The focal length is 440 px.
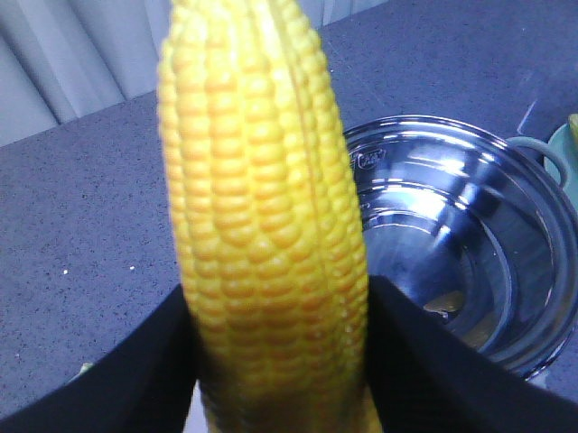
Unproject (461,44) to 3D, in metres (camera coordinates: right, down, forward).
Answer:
(0.263, -0.220, 0.648)

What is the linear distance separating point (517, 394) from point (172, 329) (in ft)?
0.201

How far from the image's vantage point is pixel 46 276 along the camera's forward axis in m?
0.473

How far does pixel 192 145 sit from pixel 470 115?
0.568 metres

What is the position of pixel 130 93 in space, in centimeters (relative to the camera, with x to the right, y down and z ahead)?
(-21.0, -14.7, 63.4)

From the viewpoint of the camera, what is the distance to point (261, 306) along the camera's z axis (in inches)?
3.52

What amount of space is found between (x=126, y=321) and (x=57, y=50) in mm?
369

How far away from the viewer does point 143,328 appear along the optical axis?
0.300ft

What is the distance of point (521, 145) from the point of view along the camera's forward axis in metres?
0.398

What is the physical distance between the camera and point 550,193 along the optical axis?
1.156ft

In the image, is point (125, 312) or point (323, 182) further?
point (125, 312)

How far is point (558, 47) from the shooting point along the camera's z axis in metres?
0.630

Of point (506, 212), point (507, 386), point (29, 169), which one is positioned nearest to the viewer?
point (507, 386)

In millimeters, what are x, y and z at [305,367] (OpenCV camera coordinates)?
(5, 29, 77)

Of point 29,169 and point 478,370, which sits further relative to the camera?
point 29,169

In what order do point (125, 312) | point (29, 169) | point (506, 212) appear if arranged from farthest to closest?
point (29, 169)
point (125, 312)
point (506, 212)

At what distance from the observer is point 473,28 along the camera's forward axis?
663mm

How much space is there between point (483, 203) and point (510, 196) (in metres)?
0.029

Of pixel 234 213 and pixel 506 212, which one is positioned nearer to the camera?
pixel 234 213

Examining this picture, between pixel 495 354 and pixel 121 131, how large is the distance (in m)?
0.484

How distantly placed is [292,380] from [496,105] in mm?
584

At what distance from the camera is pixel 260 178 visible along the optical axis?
0.085 m

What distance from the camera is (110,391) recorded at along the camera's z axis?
0.069m
